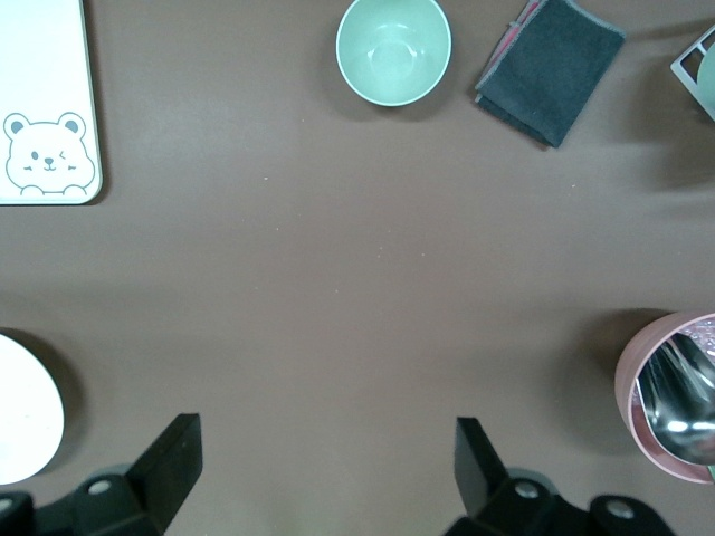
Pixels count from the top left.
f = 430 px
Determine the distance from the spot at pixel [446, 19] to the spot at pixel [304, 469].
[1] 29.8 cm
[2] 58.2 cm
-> [2] 58.2 cm
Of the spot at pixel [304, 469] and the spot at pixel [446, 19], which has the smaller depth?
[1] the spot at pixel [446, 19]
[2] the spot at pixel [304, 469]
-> [1] the spot at pixel [446, 19]
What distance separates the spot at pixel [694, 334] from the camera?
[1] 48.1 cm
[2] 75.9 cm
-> [1] 48.1 cm
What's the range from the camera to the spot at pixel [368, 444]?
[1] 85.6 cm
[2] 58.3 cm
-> [2] 58.3 cm
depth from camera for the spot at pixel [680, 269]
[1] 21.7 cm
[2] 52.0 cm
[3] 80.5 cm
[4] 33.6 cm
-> [2] 52.0 cm
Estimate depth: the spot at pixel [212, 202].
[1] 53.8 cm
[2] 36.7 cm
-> [1] 53.8 cm
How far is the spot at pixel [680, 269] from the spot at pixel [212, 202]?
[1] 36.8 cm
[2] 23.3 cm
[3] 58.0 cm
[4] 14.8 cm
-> [3] 58.0 cm
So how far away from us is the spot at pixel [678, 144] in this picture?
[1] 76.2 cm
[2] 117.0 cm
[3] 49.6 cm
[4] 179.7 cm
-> [3] 49.6 cm
